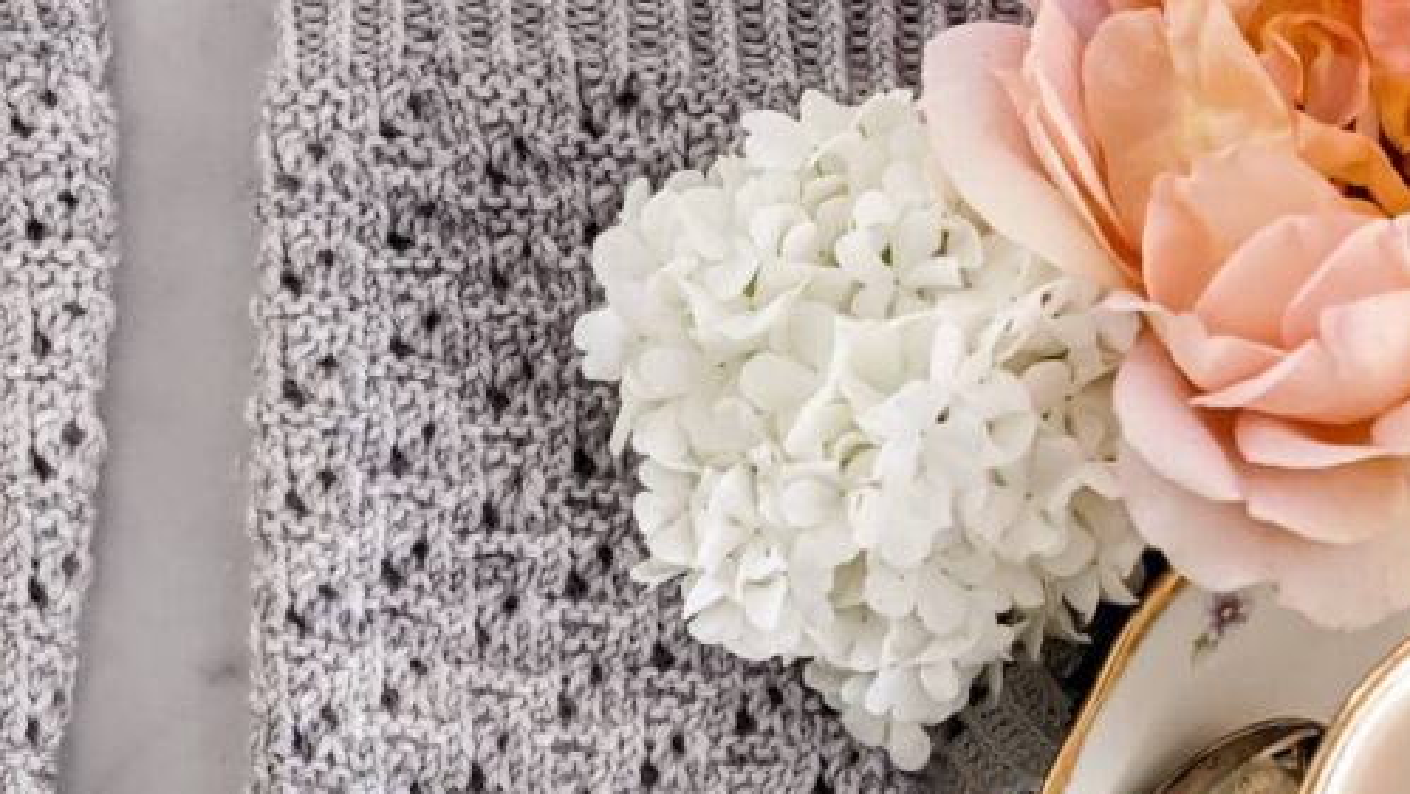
how far is the white lace doily located at [1029, 716] from the white hydrangea bloom located at [860, 416] in real life
In cm, please.
6.3
Distance between the spot at [442, 775] and the spot at [77, 693] please
In cm, please.
5.3
Please compute the straight-line distance between the spot at [1397, 108] and the spot at [63, 120]. In cm, please.
16.7
From the camera, how far is the spot at [63, 120], in cm?
42.0
What depth would a depth sensor at the camera report for the white lace doily located at [1029, 716], in cm?
42.2
Need the closer of the spot at [1397, 108] and the spot at [442, 775] to the camera.
spot at [1397, 108]
Where along the depth axis is the white hydrangea bloom located at [860, 416], counting from the camera, in cm?
37.1
